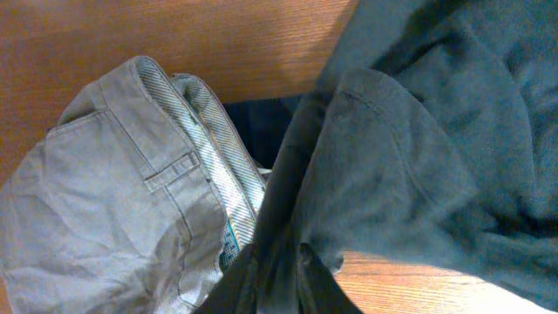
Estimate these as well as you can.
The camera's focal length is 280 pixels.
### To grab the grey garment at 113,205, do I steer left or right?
Left!

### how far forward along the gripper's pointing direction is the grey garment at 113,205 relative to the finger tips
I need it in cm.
Approx. 10.7 cm.

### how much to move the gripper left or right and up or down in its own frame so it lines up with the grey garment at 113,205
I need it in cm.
Shift 12.8 cm left and 5.6 cm down.

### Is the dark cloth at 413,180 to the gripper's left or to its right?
I'd say right.

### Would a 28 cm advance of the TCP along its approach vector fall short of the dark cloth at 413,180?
no

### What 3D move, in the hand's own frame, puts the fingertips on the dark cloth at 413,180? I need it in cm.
Move 10.2 cm right, 3.7 cm down and 11.4 cm forward.

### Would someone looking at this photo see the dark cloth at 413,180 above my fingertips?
Yes.

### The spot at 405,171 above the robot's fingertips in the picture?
Yes.

